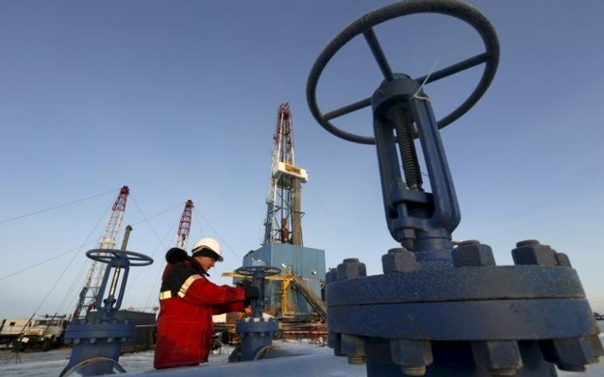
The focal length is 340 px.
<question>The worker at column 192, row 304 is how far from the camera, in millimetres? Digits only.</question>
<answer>2681</answer>
